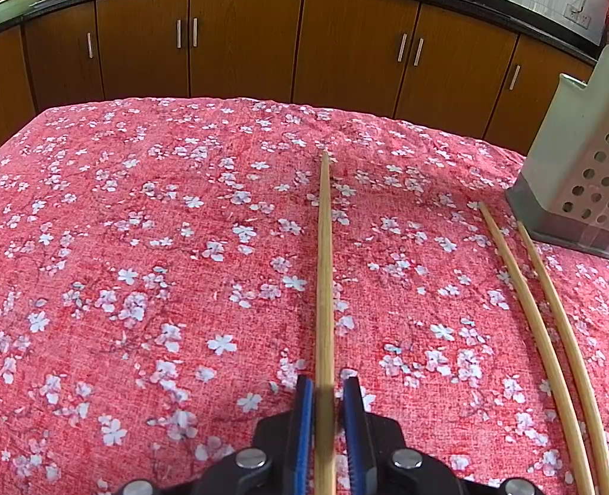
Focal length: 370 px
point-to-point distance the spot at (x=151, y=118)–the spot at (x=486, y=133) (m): 1.379
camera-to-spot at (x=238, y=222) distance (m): 0.194
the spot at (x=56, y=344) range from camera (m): 0.128
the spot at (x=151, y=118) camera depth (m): 0.285
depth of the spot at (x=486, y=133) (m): 1.305
